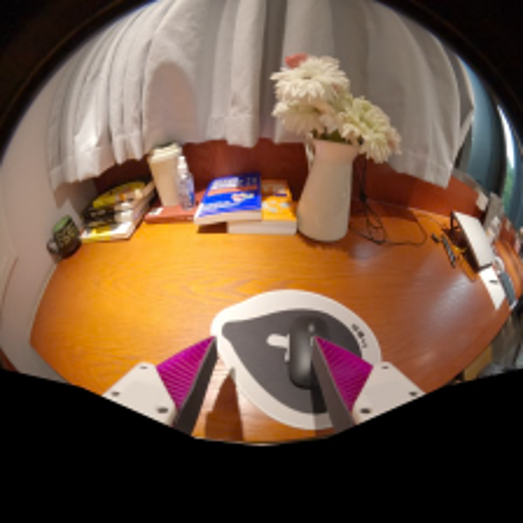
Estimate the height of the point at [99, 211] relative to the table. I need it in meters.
0.067
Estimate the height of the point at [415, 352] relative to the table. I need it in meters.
0.000
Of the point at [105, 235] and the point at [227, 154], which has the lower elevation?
point at [105, 235]
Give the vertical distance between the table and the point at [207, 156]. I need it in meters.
0.119
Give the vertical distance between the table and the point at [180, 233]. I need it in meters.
0.000
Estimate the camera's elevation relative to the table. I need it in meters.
0.280
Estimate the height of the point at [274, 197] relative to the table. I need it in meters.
0.040
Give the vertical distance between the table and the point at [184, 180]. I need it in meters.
0.104
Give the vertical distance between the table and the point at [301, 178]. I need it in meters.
0.047
